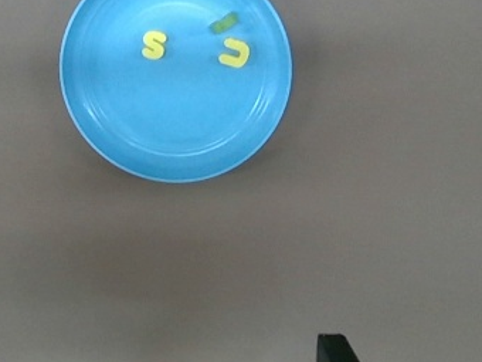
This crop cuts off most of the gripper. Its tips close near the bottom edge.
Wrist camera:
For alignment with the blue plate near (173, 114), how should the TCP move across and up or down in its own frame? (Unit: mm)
Left: 7 mm, then up: 54 mm.
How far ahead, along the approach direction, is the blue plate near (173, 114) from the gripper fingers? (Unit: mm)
339 mm.
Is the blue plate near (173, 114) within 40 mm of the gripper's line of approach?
No.
